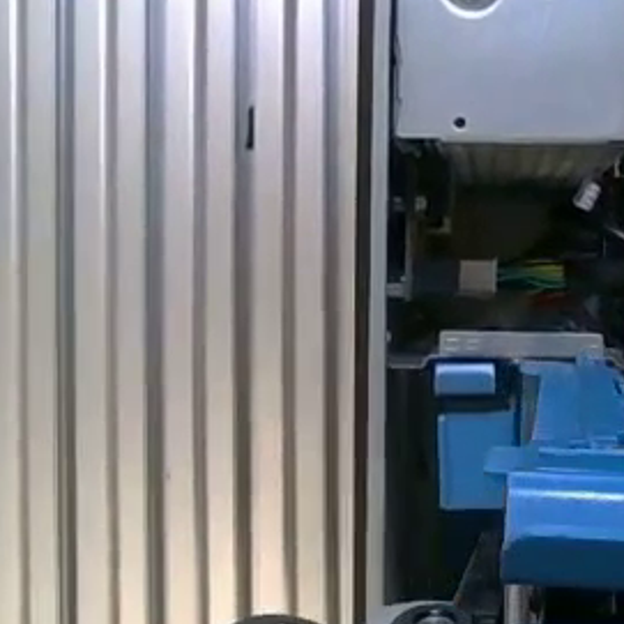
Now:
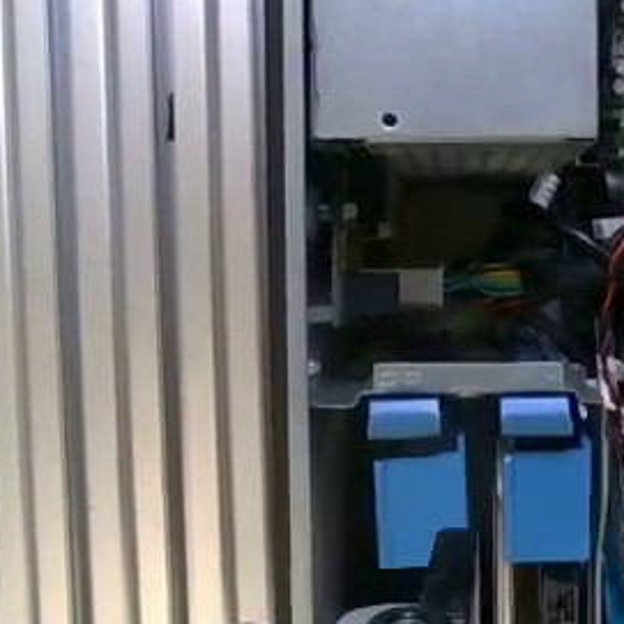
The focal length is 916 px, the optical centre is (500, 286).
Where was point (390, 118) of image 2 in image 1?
[460, 121]
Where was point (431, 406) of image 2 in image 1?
[488, 368]
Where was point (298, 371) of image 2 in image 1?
[377, 333]
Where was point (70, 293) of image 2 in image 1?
[156, 284]
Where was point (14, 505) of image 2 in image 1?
[100, 475]
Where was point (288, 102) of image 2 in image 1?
[376, 106]
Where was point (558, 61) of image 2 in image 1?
[603, 75]
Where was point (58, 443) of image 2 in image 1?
[141, 420]
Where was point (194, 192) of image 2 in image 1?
[270, 196]
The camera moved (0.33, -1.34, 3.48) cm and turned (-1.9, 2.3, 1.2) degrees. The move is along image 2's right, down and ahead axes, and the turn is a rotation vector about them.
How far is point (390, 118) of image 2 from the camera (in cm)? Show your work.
Match in image 1: (460, 121)
Lens distortion: small
Without the rotation = (460, 121) rotated by (1.9, -2.3, -1.2) degrees = (419, 90)
Parallax in x = 419 - 390 = 29 px
Pixels from centre = 419 - 500 = -81 px
Depth = (focal length * move right - pixels from centre * move ahead) / parallax = (916 * 0.33 - (-81) * 3.48) / 29 = (302.28 - (-281.88)) / 29 = 584.16 / 29 = 20.1 cm
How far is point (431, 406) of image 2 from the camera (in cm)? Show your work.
Match in image 1: (488, 368)
Lens distortion: small
Without the rotation = (488, 368) rotated by (1.9, -2.3, -1.2) degrees = (453, 338)
Parallax in y = 338 - 406 = -68 px
Pixels from centre = 338 - 286 = 52 px
Depth = (focal length * move down - pixels from centre * move ahead) / parallax = (916 * (-1.34) - 52 * 3.48) / (-68) = (-1227.44 - 180.96) / (-68) = -1408.4 / (-68) = 20.7 cm
